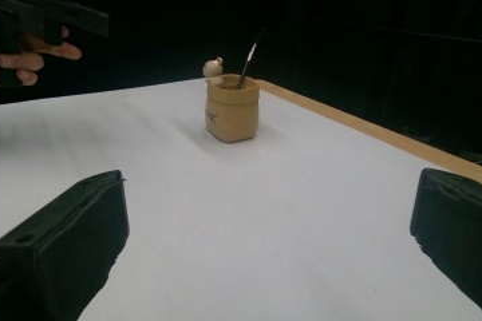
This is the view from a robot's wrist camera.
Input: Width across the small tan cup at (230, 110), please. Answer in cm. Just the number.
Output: 7.1
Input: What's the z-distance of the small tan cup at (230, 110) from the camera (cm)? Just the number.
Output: 38.8
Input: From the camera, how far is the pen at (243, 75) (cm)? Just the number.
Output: 41.6
